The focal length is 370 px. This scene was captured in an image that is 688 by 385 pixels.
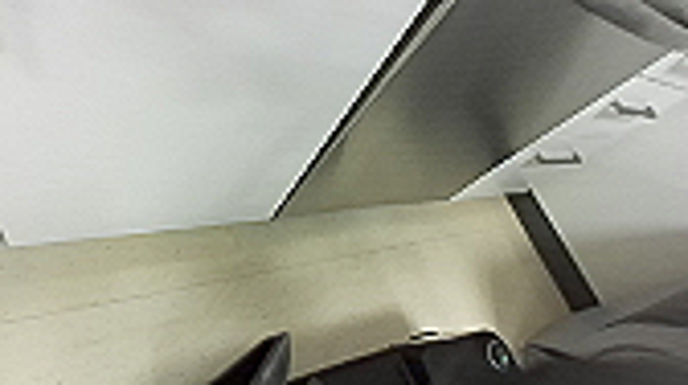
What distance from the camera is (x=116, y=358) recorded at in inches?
27.07

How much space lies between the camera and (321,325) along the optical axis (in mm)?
897

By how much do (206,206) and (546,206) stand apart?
1.262 meters

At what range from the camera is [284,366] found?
0.118 meters

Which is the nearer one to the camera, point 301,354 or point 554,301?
point 301,354

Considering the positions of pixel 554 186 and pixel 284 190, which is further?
pixel 554 186

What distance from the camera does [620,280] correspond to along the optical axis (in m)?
1.243

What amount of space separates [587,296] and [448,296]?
58.3cm

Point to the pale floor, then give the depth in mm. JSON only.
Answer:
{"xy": [260, 292], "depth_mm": 866}

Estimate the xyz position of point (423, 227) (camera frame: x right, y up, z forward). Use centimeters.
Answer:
(26.7, -11.9, 124.2)

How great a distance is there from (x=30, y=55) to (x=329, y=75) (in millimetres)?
310

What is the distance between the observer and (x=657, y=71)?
845 mm

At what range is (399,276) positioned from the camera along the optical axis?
42.85 inches

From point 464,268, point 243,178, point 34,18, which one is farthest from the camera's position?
point 464,268

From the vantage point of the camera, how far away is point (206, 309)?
2.607 ft

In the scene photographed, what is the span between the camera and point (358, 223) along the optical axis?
3.660 ft

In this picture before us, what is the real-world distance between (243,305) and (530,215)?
1178 millimetres

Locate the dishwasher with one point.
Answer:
(481,108)

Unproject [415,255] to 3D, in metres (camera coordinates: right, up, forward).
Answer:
(0.224, -0.200, 1.160)
